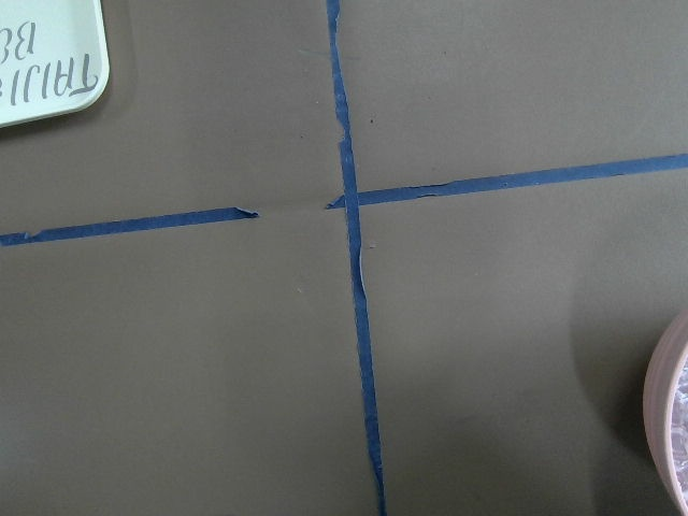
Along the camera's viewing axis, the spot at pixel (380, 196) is 376 millimetres out.
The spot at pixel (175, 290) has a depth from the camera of 395 millimetres.
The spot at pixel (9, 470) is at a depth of 409 millimetres.
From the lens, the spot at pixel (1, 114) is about 411 millimetres away.
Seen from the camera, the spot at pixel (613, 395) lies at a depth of 354 millimetres.
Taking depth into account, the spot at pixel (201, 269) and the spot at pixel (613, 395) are 320 millimetres apart.
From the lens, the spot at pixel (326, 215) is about 381 millimetres away.
